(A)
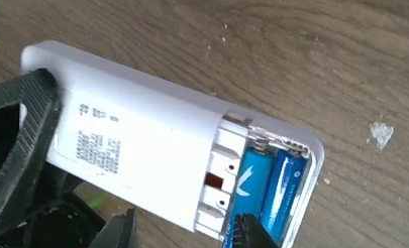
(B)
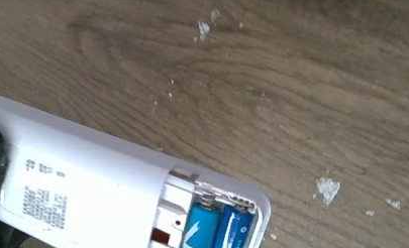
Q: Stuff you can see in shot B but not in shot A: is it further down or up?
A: up
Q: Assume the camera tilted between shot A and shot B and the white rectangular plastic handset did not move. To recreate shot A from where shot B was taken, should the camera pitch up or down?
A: down
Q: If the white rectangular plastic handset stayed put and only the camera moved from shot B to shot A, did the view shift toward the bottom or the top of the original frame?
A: the bottom
